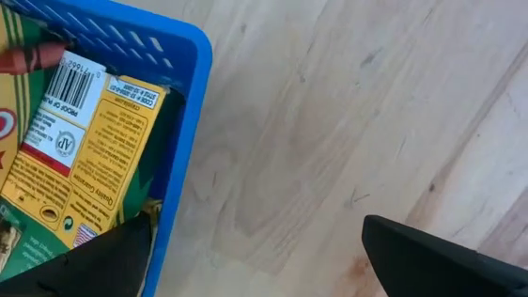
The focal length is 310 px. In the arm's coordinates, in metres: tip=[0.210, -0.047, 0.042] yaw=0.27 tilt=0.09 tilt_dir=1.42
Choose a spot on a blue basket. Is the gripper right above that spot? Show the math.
Blue basket: pixel (150, 47)
Going straight down, the gripper lands at: (245, 181)
Offset right in the picture ≈ -0.035 m
Offset up in the picture ≈ 0.061 m
Picture right, in the arm's axes = (cos(yaw), sin(yaw)) = (cos(0.27), sin(0.27)) = (0.964, 0.267)
Picture up, in the arm's axes = (-sin(yaw), cos(yaw)) = (-0.267, 0.964)
Move = offset right · picture right + offset up · picture up = -0.035 · (0.964, 0.267) + 0.061 · (-0.267, 0.964) = (-0.050, 0.049) m
Target = tip + move = (0.210, -0.047) + (-0.050, 0.049) = (0.160, 0.002) m
Distance to move = √((-0.050)² + 0.049²) = 0.070 m
Lined up (within 0.02 m)? 0.070 ≥ 0.02, so no
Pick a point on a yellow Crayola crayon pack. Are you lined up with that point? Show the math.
Yellow Crayola crayon pack: pixel (65, 200)
Going straight down, the gripper lands at: (245, 181)
Offset right in the picture ≈ -0.068 m
Offset up in the picture ≈ 0.009 m (measured in the arm's xy plane; from this camera angle, the point appears below the landing spot)
Picture right, in the arm's axes = (cos(yaw), sin(yaw)) = (cos(0.27), sin(0.27)) = (0.964, 0.267)
Picture up, in the arm's axes = (-sin(yaw), cos(yaw)) = (-0.267, 0.964)
Move = offset right · picture right + offset up · picture up = -0.068 · (0.964, 0.267) + 0.009 · (-0.267, 0.964) = (-0.068, -0.009) m
Target = tip + move = (0.210, -0.047) + (-0.068, -0.009) = (0.142, -0.056) m
Distance to move = √((-0.068)² + (-0.009)²) = 0.069 m
Lined up (within 0.02 m)? 0.069 ≥ 0.02, so no
